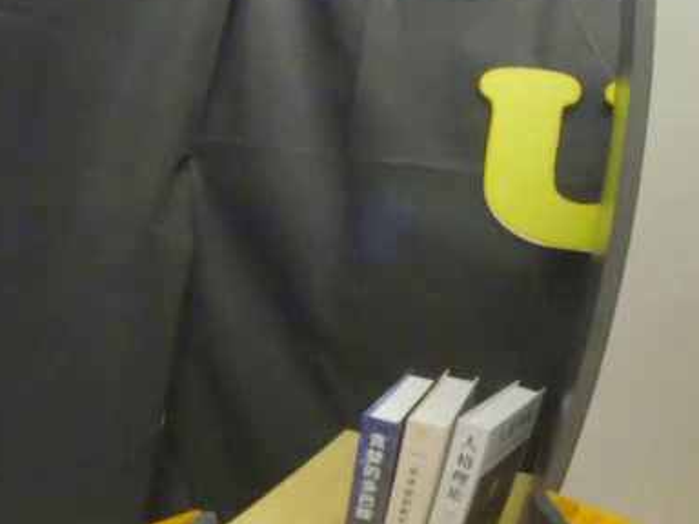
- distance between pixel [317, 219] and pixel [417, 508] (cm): 61.3
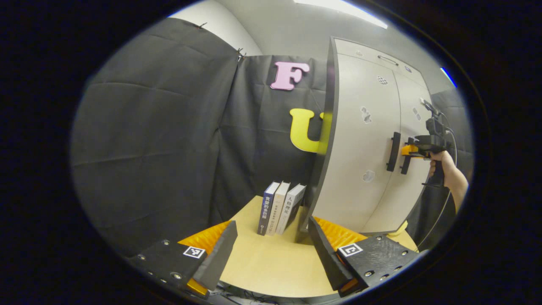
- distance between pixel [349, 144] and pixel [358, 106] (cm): 15.6
